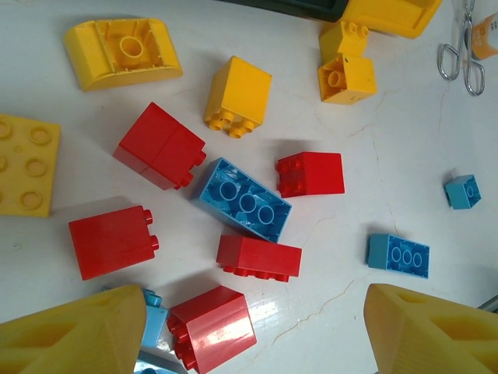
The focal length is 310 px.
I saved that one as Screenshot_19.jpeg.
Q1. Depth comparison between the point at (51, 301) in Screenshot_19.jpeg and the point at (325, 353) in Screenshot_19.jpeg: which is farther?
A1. the point at (325, 353) in Screenshot_19.jpeg

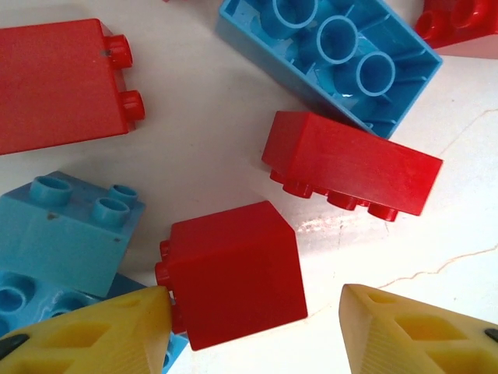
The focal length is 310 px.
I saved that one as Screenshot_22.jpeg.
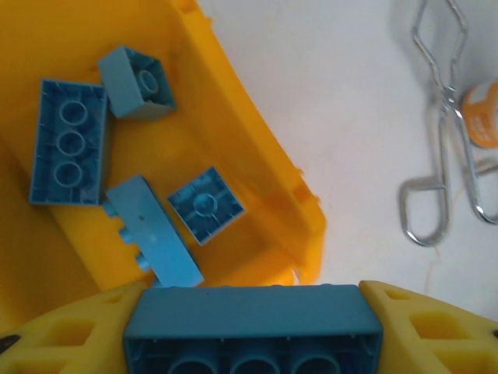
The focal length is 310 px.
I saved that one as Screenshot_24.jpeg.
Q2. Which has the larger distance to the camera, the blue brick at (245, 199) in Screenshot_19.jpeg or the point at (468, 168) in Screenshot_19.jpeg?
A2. the point at (468, 168) in Screenshot_19.jpeg

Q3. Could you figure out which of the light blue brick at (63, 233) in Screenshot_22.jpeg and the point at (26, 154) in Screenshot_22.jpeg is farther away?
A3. the point at (26, 154) in Screenshot_22.jpeg

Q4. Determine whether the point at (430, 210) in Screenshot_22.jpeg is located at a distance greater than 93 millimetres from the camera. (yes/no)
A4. yes

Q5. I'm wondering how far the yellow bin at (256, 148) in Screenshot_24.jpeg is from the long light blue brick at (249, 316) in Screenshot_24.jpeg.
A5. 69 millimetres

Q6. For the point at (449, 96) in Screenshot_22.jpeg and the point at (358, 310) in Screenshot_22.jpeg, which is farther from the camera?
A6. the point at (449, 96) in Screenshot_22.jpeg

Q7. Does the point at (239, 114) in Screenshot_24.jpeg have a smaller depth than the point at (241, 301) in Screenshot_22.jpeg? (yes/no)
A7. no

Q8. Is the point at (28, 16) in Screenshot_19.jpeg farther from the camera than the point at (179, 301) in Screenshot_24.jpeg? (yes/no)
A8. yes

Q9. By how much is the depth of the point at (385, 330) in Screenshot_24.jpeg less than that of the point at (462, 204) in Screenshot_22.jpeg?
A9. 63 millimetres

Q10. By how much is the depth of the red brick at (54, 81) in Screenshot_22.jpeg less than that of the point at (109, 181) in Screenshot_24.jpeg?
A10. 94 millimetres

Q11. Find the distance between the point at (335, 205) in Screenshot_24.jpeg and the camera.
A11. 213 millimetres

